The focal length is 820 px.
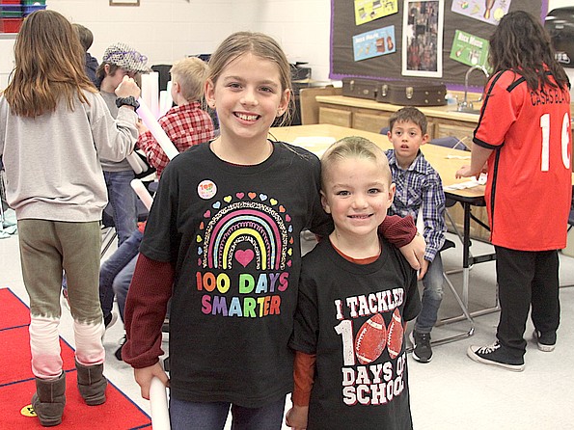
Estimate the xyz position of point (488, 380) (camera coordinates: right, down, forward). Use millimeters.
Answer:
(833, 683, 3391)

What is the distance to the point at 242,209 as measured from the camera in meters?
1.62

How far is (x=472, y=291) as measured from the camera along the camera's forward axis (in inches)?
177

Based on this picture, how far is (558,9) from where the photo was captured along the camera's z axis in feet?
17.3

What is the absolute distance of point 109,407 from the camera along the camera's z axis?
3067 mm

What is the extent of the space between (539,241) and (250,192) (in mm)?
2112

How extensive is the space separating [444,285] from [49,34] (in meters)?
2.70

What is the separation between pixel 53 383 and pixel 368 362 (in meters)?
1.57

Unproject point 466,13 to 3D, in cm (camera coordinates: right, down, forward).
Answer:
(135, -152, 619)

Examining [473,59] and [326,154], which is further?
[473,59]

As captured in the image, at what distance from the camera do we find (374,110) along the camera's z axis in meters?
6.43

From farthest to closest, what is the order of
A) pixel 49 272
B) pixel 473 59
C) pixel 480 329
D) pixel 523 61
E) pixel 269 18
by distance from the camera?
pixel 269 18 → pixel 473 59 → pixel 480 329 → pixel 523 61 → pixel 49 272

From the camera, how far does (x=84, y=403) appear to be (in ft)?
10.1

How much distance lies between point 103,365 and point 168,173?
182cm

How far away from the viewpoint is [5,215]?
5.98 m

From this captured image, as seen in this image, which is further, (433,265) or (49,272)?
(433,265)

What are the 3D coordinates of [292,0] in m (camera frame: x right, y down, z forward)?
(0.06, -2.09, 7.99)

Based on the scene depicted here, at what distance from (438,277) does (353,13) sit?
13.9ft

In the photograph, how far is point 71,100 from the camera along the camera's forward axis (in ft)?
8.92

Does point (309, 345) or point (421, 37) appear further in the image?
point (421, 37)

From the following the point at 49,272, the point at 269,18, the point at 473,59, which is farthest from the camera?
the point at 269,18

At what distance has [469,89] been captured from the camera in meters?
6.26

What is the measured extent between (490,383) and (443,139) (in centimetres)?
190
